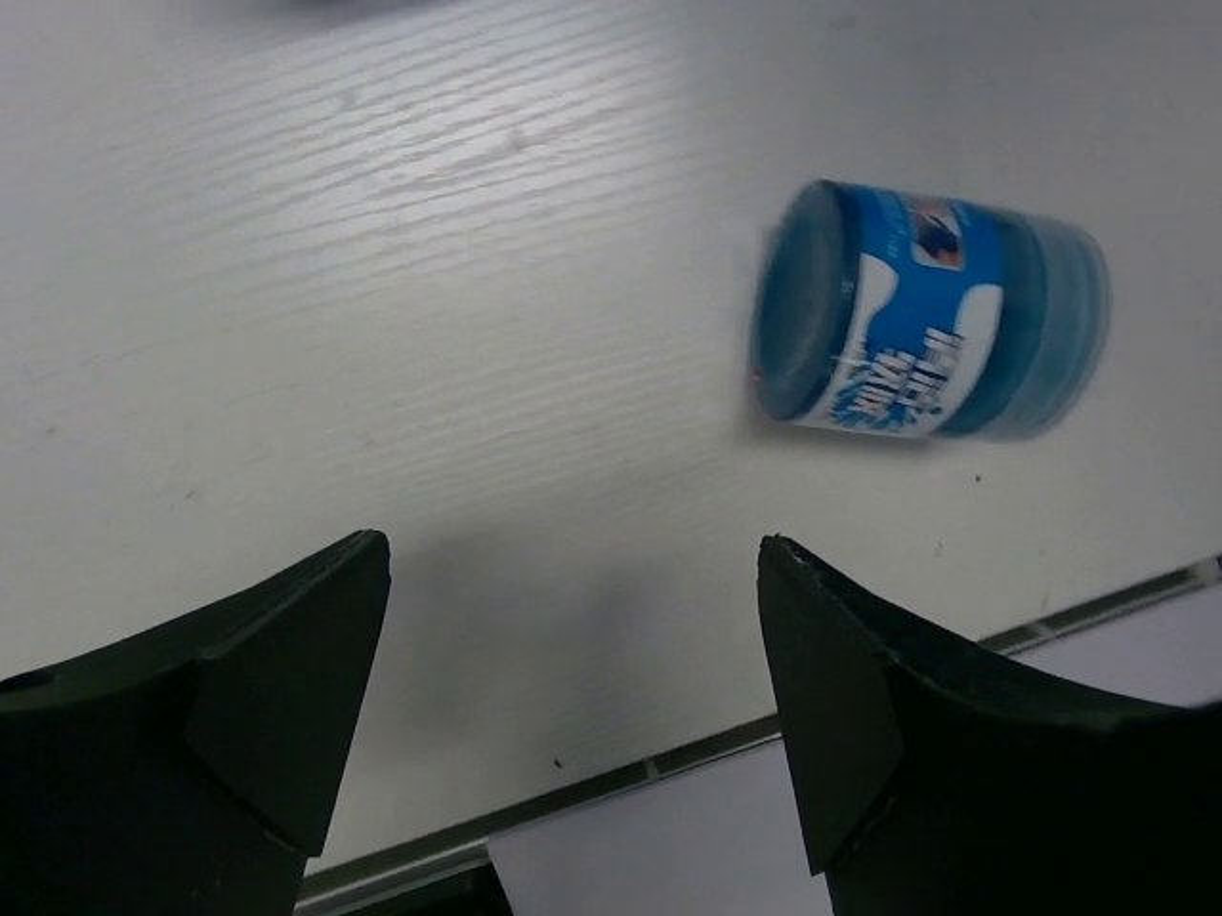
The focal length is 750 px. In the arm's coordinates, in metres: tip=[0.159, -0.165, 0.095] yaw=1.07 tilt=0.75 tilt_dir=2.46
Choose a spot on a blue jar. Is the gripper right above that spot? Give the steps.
Blue jar: at (930, 340)
Where the gripper would land: (538, 478)
Gap right in the image ≈ 0.087 m
Gap up in the image ≈ 0.041 m
Image right, in the arm's axes = (cos(yaw), sin(yaw)) = (cos(1.07), sin(1.07)) = (0.480, 0.877)
Image up, in the arm's axes = (-sin(yaw), cos(yaw)) = (-0.877, 0.480)
Move = gap right × image right + gap up × image up = 0.087 × (0.480, 0.877) + 0.041 × (-0.877, 0.480) = (0.006, 0.096) m
New position = tip + move = (0.159, -0.165) + (0.006, 0.096) = (0.165, -0.069) m
Length of the move = √(0.006² + 0.096²) = 0.096 m
Lined up (within 0.02 m)? 0.096 ≥ 0.02, so no
